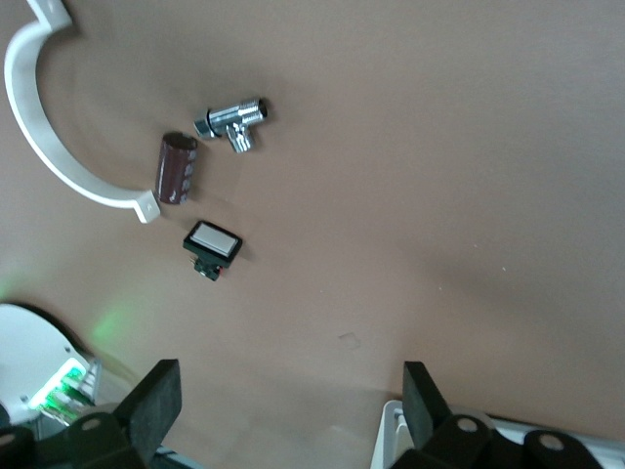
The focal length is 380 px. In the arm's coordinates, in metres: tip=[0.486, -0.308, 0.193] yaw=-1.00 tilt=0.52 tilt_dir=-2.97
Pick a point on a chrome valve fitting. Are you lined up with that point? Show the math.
Chrome valve fitting: at (233, 121)
Spot straight below the gripper: (351, 189)
Error right in the image ≈ -0.091 m
Error up in the image ≈ 0.061 m
Image right, in the arm's axes = (cos(yaw), sin(yaw)) = (cos(-1.00), sin(-1.00)) = (0.540, -0.841)
Image up, in the arm's axes = (-sin(yaw), cos(yaw)) = (0.841, 0.540)
Move = error right · image right + error up · image up = -0.091 · (0.540, -0.841) + 0.061 · (0.841, 0.540) = (0.002, 0.109) m
Target = tip + move = (0.486, -0.308) + (0.002, 0.109) = (0.488, -0.199) m
Length of the move = √(0.002² + 0.109²) = 0.109 m
Lined up (within 0.02 m)? 0.109 ≥ 0.02, so no
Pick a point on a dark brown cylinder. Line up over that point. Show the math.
Dark brown cylinder: at (176, 168)
Spot straight below the gripper: (351, 189)
Error right in the image ≈ -0.151 m
Error up in the image ≈ 0.018 m
Image right, in the arm's axes = (cos(yaw), sin(yaw)) = (cos(-1.00), sin(-1.00)) = (0.540, -0.841)
Image up, in the arm's axes = (-sin(yaw), cos(yaw)) = (0.841, 0.540)
Move = error right · image right + error up · image up = -0.151 · (0.540, -0.841) + 0.018 · (0.841, 0.540) = (-0.066, 0.137) m
Target = tip + move = (0.486, -0.308) + (-0.066, 0.137) = (0.420, -0.171) m
Length of the move = √((-0.066)² + 0.137²) = 0.152 m
Lined up before the move (within 0.02 m)? 0.152 ≥ 0.02, so no
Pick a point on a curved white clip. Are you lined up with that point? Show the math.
Curved white clip: at (58, 147)
Spot straight below the gripper: (351, 189)
Error right in the image ≈ -0.291 m
Error up in the image ≈ 0.025 m
Image right, in the arm's axes = (cos(yaw), sin(yaw)) = (cos(-1.00), sin(-1.00)) = (0.540, -0.841)
Image up, in the arm's axes = (-sin(yaw), cos(yaw)) = (0.841, 0.540)
Move = error right · image right + error up · image up = -0.291 · (0.540, -0.841) + 0.025 · (0.841, 0.540) = (-0.136, 0.258) m
Target = tip + move = (0.486, -0.308) + (-0.136, 0.258) = (0.350, -0.050) m
Length of the move = √((-0.136)² + 0.258²) = 0.292 m
Lined up (within 0.02 m)? 0.292 ≥ 0.02, so no
